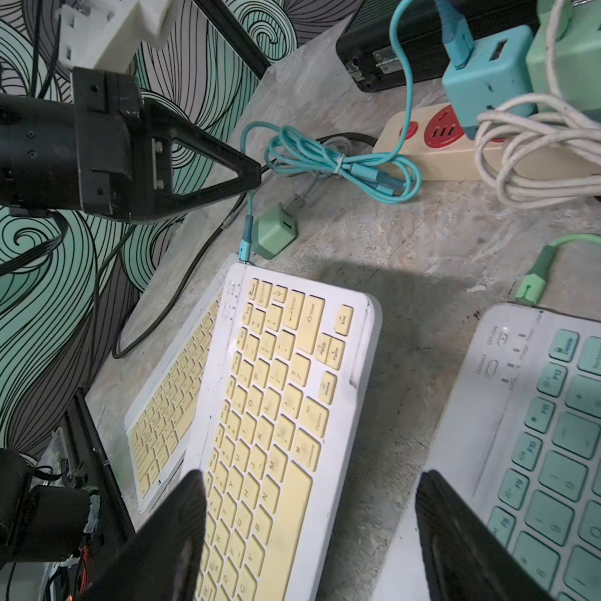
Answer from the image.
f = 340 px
Q: lateral offset of the stiff plug near x=245, y=245 from the end effector's fingertips. In millimeters, please. Digits only. Positive means left. 58
Can you tell how far the stiff plug near x=245, y=245 is from the camera (millimeters)? Digits only. 310
